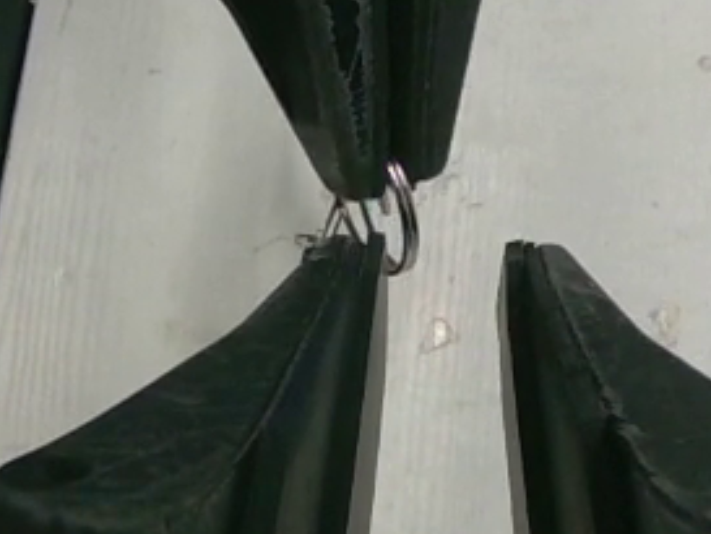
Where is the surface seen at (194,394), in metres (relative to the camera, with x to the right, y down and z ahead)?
(-0.013, 0.010, 0.095)

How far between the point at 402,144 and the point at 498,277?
0.835 ft

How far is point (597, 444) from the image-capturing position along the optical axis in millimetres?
82

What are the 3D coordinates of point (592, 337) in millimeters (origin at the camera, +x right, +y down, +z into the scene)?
(22, 6, 106)

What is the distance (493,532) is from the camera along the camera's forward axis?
0.376 meters

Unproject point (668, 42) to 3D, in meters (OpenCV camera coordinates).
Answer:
(0.116, -0.083, 0.405)

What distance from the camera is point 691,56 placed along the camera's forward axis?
0.405 m

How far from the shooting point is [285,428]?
0.291ft

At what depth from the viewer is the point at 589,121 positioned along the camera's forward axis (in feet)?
1.304

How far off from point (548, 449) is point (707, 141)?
319 mm

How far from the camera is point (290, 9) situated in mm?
123

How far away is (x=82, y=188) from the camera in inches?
14.83

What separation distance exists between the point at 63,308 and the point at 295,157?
8.8cm

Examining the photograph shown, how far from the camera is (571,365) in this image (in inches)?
3.91

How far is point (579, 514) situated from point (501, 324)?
0.982 ft

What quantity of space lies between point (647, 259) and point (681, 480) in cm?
33.2

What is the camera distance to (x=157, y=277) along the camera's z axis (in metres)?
0.376
